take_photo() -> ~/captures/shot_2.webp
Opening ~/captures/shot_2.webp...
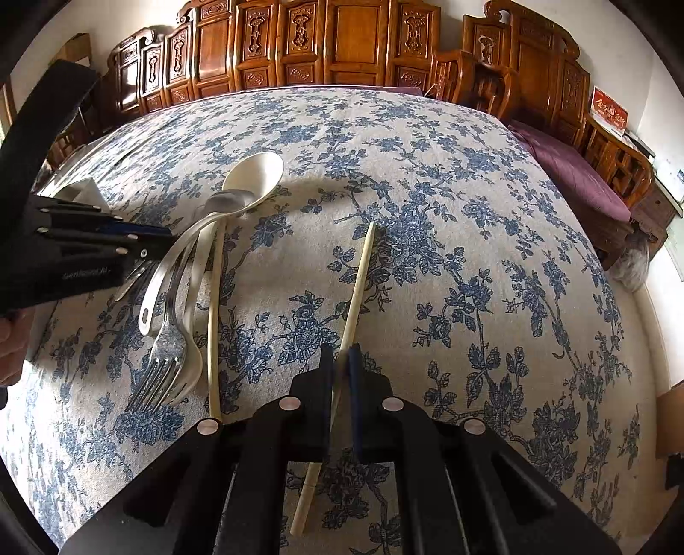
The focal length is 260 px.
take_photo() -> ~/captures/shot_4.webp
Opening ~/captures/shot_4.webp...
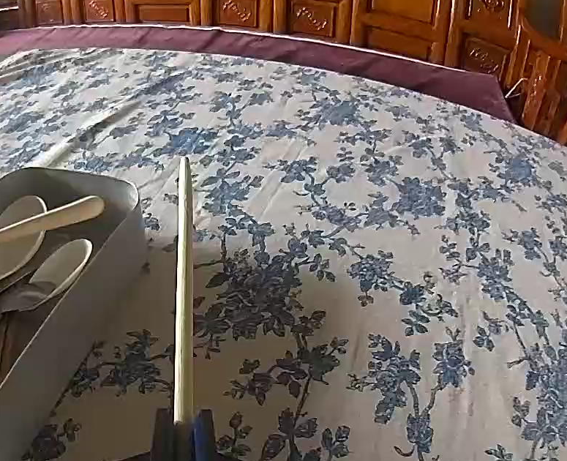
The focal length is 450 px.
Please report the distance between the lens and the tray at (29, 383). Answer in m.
~0.186 m.
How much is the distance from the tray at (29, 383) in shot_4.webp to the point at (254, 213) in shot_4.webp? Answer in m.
~0.222 m.
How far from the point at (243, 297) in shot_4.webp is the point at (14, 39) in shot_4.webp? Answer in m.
~1.462 m.
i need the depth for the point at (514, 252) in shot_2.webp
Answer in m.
~0.176 m.
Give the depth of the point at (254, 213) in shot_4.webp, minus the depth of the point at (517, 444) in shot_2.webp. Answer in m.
0.265 m.
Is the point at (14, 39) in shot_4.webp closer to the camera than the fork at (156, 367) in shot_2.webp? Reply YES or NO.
NO.
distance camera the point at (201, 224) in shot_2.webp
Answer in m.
~0.158 m.
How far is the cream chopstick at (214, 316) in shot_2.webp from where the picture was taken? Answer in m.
~0.139 m.
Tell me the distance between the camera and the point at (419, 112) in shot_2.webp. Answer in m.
~0.359 m.
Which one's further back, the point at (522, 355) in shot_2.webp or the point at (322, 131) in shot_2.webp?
The point at (322, 131) in shot_2.webp.
